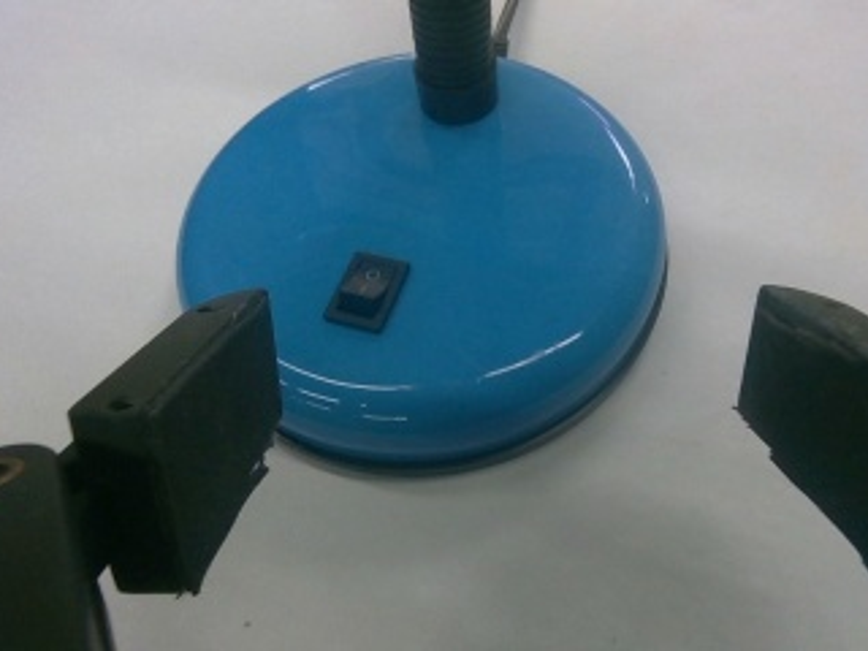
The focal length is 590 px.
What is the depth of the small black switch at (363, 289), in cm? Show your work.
Real size ≈ 1.3 cm
Edge pixels: (343, 280), (392, 302)
Size in pixels = sqrt((392 - 343)^2 + (302 - 280)^2) = 54 px
Depth = focal length * real size / size in pixels = 590 * 1.3 / 54 = 14.2 cm
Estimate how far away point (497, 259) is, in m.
0.149
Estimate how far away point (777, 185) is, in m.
0.190
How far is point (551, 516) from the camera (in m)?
0.140
